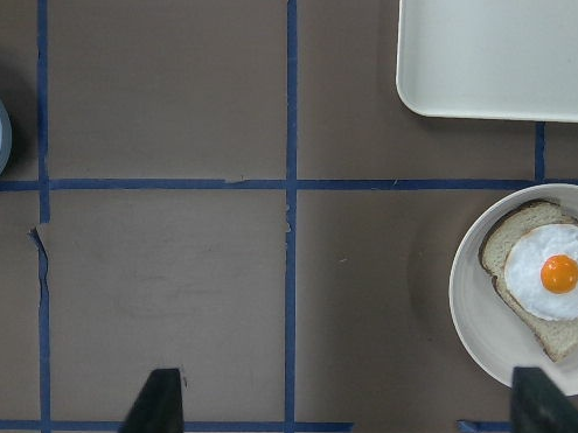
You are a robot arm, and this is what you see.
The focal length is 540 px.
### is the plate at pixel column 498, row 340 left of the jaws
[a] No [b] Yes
a

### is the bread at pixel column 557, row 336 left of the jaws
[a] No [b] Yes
a

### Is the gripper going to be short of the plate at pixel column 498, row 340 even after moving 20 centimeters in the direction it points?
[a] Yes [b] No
a

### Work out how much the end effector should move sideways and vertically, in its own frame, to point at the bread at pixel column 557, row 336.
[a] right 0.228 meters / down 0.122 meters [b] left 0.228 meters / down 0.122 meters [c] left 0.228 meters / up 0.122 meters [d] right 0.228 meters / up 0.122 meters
a

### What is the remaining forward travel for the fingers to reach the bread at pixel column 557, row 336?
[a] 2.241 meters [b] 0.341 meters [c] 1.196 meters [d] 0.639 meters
b

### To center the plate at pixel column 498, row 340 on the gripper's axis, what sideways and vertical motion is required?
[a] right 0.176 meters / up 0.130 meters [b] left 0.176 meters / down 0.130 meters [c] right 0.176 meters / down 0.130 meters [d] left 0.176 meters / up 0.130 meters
c

